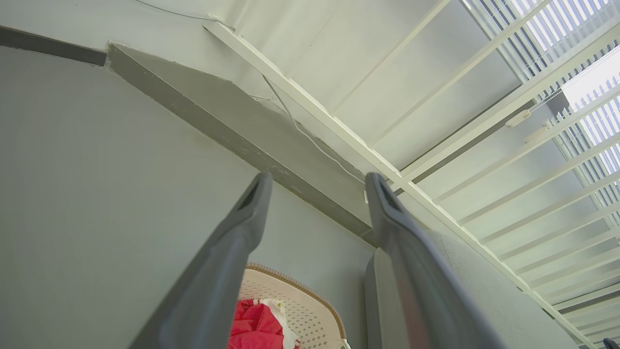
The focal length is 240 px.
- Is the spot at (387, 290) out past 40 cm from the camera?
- yes
